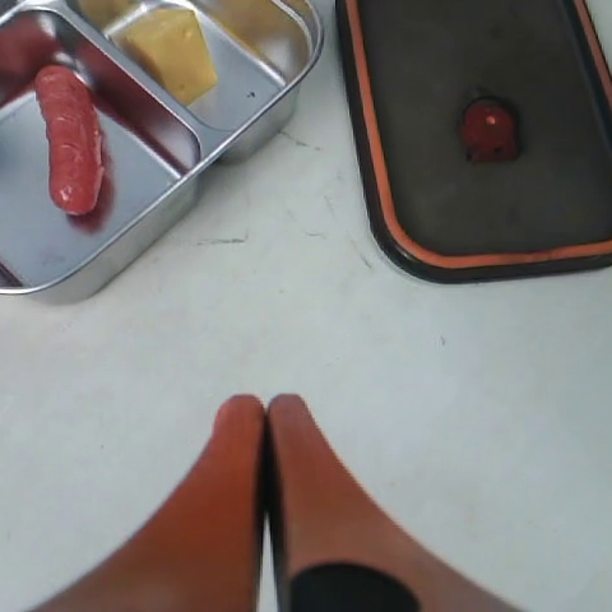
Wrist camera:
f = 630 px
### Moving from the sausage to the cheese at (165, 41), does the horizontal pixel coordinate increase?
Yes

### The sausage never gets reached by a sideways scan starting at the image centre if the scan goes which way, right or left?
Right

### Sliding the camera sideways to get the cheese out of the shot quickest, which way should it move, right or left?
Right

